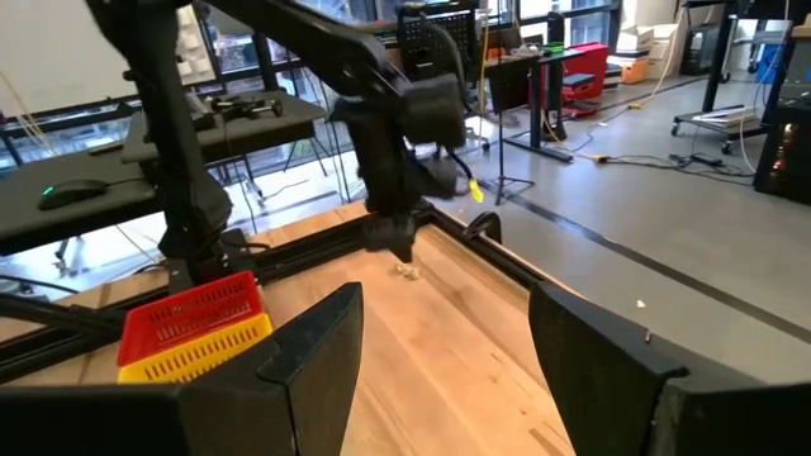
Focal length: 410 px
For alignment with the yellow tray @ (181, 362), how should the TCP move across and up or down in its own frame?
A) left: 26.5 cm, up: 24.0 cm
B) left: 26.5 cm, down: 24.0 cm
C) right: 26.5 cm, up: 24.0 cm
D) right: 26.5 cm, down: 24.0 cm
B

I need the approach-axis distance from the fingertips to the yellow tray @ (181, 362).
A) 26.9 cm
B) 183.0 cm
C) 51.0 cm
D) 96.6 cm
A

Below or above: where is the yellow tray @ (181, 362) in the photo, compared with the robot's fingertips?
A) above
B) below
B

